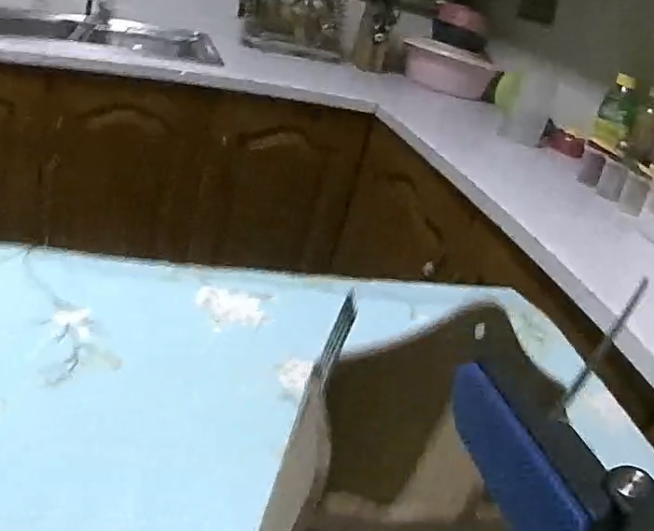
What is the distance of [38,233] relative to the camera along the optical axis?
3.972 feet

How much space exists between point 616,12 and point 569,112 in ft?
0.979

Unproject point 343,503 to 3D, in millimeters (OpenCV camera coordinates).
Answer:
(10, 100, 229)

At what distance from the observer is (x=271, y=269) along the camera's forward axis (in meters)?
1.436

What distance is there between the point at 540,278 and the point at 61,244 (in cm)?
103.5

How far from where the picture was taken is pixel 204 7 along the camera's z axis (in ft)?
5.054

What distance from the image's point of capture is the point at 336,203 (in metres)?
1.384

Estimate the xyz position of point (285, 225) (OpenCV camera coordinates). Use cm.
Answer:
(-9.8, -9.6, 137.9)

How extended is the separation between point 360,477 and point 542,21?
1.588 meters

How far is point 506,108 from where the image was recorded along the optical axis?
124.1cm

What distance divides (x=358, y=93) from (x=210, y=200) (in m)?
0.425

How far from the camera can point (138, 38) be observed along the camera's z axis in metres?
1.321

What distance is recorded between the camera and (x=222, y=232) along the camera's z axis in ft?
4.406

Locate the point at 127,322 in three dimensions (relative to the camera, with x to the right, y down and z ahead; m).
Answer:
(-0.166, 0.050, 0.464)

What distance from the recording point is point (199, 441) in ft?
1.246

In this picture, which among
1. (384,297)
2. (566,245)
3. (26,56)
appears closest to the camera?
(384,297)

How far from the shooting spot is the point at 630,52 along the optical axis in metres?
1.205

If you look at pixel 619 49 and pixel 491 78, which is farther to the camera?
pixel 491 78

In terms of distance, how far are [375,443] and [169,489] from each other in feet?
0.463

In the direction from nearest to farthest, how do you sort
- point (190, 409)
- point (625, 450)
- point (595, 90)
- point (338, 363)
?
point (338, 363)
point (190, 409)
point (625, 450)
point (595, 90)

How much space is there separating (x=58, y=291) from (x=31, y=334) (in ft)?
0.208

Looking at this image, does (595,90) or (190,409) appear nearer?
(190,409)

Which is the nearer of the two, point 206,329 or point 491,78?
point 206,329
